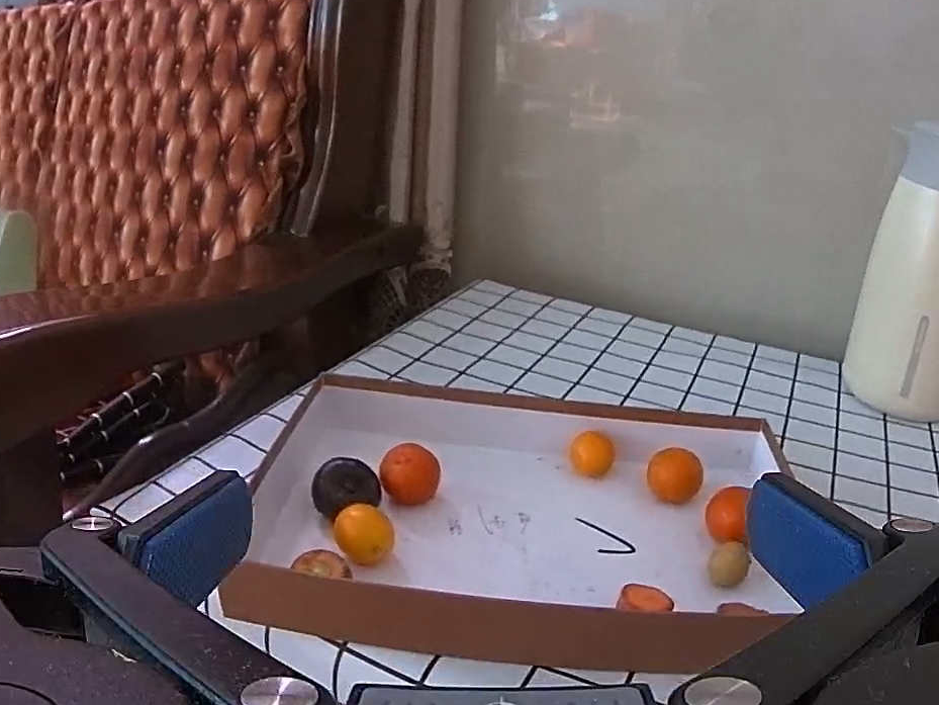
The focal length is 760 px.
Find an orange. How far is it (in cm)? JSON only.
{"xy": [409, 471], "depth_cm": 46.4}
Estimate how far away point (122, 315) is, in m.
0.482
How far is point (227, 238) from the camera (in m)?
0.773
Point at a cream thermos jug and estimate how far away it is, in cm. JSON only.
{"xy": [932, 266], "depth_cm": 58.4}
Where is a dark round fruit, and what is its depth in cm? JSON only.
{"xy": [342, 480], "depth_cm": 44.2}
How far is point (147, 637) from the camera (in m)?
0.066
